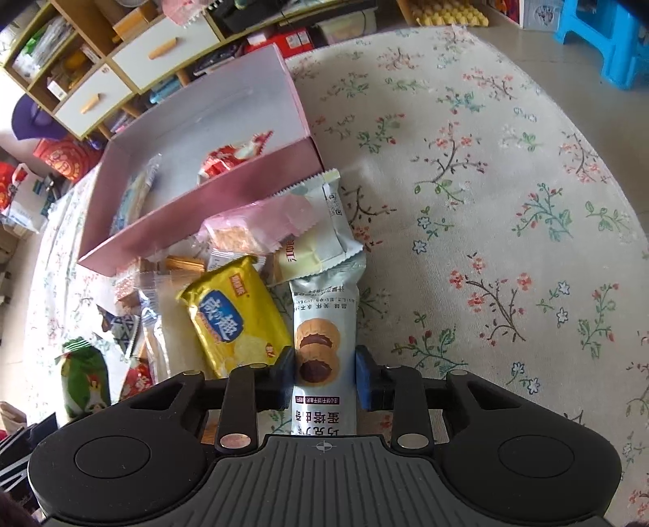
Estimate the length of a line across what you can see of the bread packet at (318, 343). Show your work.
Physical size ≈ 2.7 cm
Edges: (295, 343), (355, 344)
Apparent size = √((355 − 295)² + (344 − 343)²) = 60 px
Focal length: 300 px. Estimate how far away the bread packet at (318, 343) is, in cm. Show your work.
Distance = focal length × physical size / apparent size = 300 × 2.7 / 60 = 13.5 cm
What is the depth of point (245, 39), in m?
0.789
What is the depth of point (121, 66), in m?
0.692
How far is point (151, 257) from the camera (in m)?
0.253
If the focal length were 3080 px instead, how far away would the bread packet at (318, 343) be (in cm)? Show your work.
Distance = focal length × physical size / apparent size = 3080 × 2.7 / 60 = 138.6 cm
